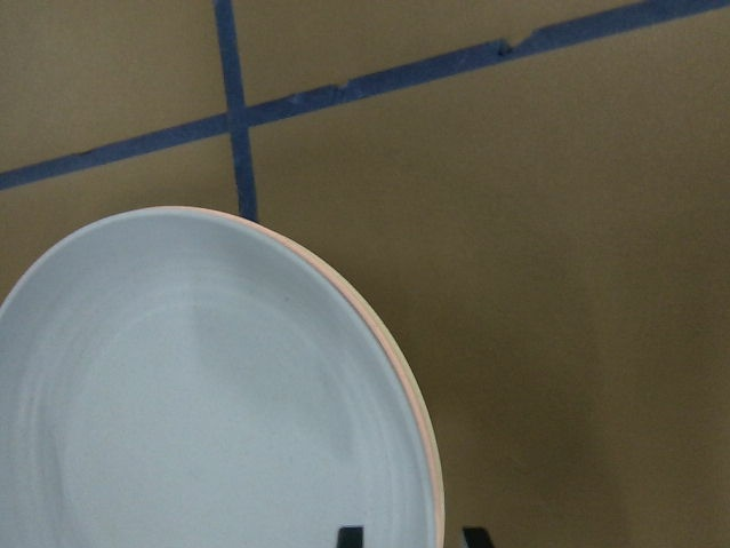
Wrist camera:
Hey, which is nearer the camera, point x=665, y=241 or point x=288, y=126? point x=665, y=241
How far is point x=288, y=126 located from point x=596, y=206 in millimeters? 139
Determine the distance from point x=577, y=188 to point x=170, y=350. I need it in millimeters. 191
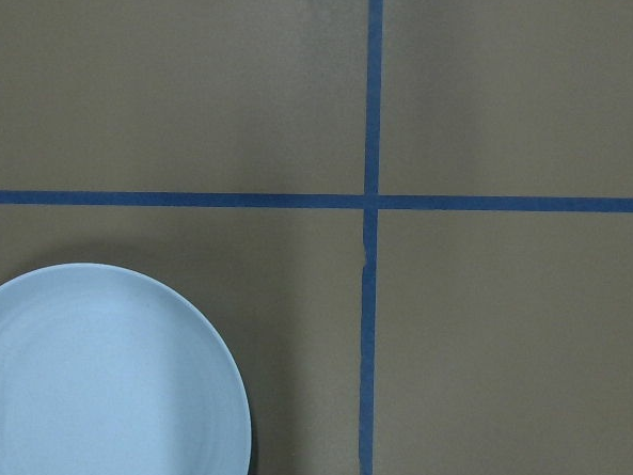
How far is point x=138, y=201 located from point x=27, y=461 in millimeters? 206
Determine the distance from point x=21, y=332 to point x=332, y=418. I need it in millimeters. 232
